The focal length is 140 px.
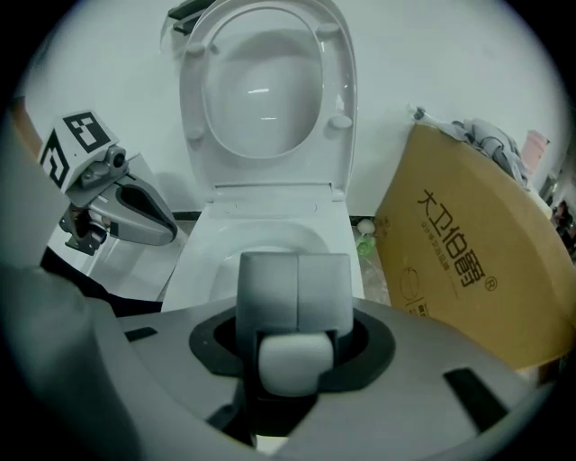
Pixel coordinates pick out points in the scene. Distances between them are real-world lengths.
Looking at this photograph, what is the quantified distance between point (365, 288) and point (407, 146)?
2.259 feet

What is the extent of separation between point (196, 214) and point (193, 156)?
30.10 inches

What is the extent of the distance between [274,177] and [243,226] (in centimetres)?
14.1

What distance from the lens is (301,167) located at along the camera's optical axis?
294mm

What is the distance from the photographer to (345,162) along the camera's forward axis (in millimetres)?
275

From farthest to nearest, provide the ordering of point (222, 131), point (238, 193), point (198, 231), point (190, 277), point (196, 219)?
point (196, 219), point (238, 193), point (198, 231), point (222, 131), point (190, 277)

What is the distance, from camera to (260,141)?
0.28 m

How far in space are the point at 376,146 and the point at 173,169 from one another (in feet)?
3.51

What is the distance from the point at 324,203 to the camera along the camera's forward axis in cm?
31.2

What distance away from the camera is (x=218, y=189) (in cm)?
33.5

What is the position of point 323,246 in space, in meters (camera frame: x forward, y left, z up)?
(0.268, -0.064, -0.042)

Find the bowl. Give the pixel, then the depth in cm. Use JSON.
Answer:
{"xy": [271, 244], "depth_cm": 39.5}

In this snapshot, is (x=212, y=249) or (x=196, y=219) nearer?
(x=212, y=249)

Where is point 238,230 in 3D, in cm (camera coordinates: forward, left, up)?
(32.3, 13.0, -1.2)

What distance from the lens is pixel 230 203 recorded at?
0.32m

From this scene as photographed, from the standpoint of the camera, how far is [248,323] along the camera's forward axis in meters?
0.05

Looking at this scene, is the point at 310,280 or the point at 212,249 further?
the point at 212,249

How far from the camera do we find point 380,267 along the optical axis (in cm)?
64.7
